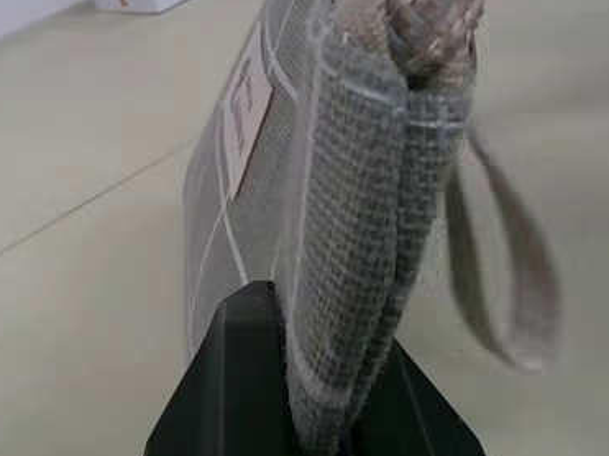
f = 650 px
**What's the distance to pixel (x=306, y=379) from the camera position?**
6.1 cm

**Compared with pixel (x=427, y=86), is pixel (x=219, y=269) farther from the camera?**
Yes

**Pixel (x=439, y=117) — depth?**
5.9 cm

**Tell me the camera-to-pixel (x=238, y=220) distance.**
12.7 cm

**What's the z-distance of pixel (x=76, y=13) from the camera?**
59.9 cm

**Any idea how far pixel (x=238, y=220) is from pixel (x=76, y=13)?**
55.2 cm

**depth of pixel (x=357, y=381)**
6.1 cm

